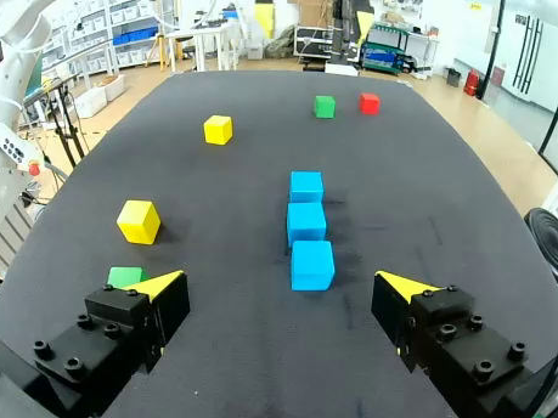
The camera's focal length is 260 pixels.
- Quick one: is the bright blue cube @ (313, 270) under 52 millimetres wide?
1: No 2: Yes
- 2: Yes
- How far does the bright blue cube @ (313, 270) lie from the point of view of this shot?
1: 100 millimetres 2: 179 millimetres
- 2: 179 millimetres
